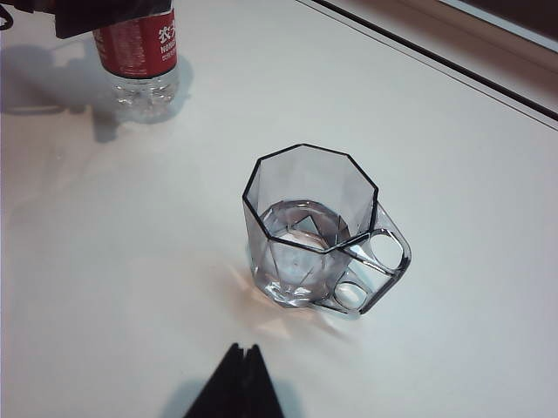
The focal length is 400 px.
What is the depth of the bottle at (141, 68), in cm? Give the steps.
Physical size ≈ 5.8 cm
Edge pixels: (108, 77), (176, 59)
Apparent size = √((176 - 108)² + (77 - 59)²) = 70 px
Distance from the camera = focal length × physical size / apparent size = 400 × 5.8 / 70 = 33.1 cm
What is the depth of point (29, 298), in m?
0.283
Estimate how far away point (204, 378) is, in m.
0.261
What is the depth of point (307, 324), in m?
0.287
